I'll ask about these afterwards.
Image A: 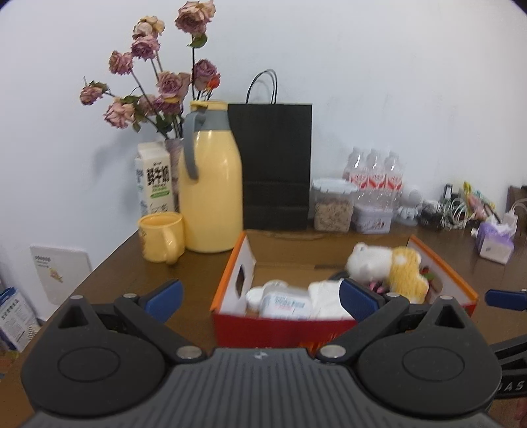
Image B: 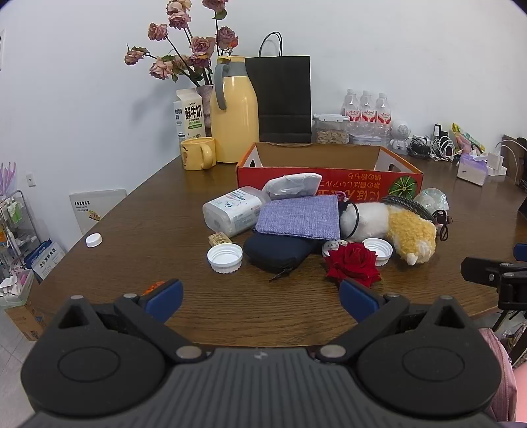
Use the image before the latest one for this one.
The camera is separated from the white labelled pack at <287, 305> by eleven inches.
